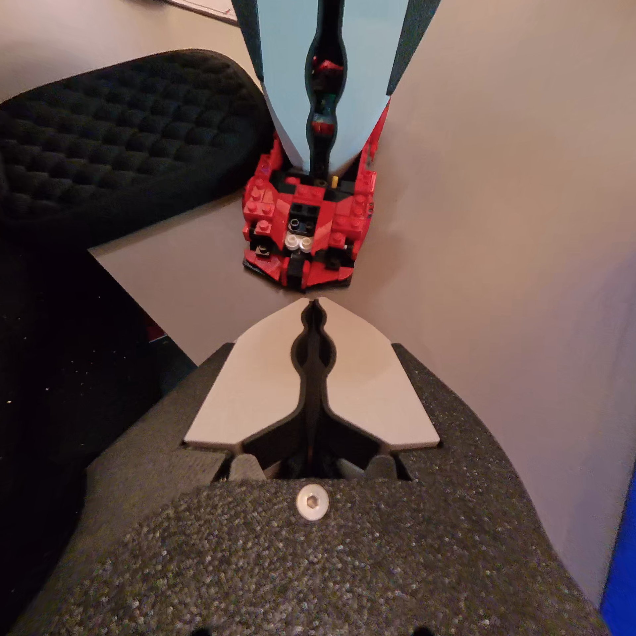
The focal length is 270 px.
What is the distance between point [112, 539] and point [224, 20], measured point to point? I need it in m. 0.36 m
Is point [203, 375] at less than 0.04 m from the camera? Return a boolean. False
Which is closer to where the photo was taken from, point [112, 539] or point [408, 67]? Point [112, 539]
